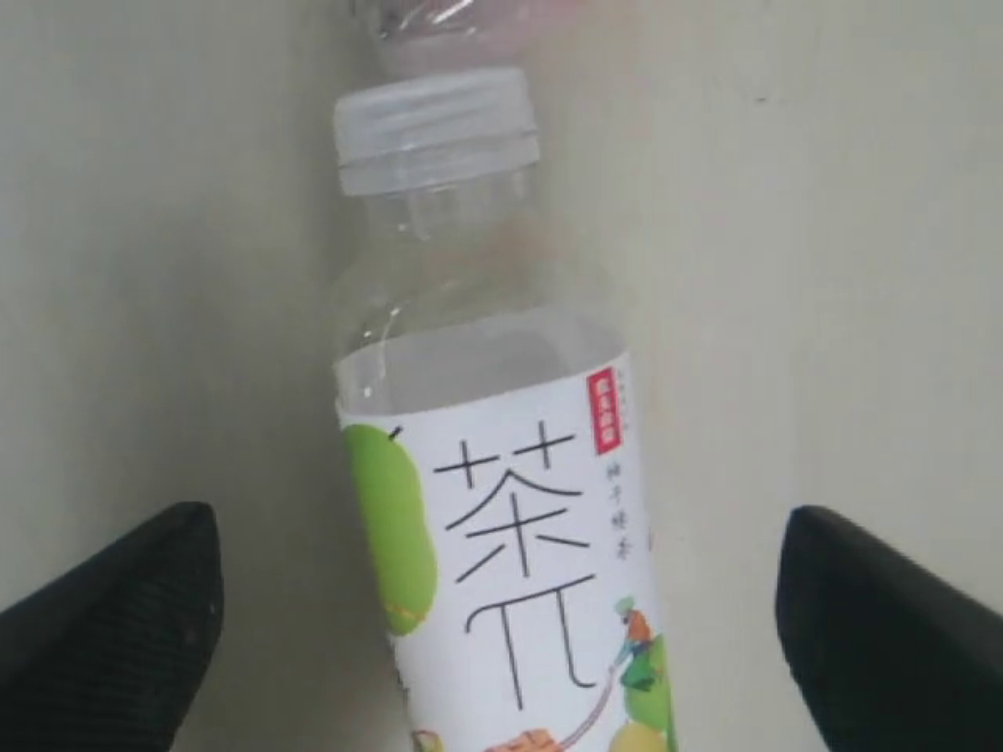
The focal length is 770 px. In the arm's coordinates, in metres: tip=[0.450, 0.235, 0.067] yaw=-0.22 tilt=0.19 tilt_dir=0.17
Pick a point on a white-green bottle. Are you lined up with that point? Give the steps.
White-green bottle: at (489, 415)
Spot straight below the gripper: (470, 477)
Error right in the image: about 0.004 m
Error up in the image: about 0.011 m
Image right, in the arm's axes = (cos(yaw), sin(yaw)) = (cos(-0.22), sin(-0.22)) = (0.976, -0.218)
Image up, in the arm's axes = (-sin(yaw), cos(yaw)) = (0.218, 0.976)
Move = error right * image right + error up * image up = 0.004 * (0.976, -0.218) + 0.011 * (0.218, 0.976) = (0.006, 0.010) m
Goal = tip + move = (0.450, 0.235) + (0.006, 0.010) = (0.456, 0.245) m
Distance to move = sqrt(0.006^2 + 0.010^2) = 0.012 m
Lined up (within 0.02 m)? 0.012 < 0.02, so yes
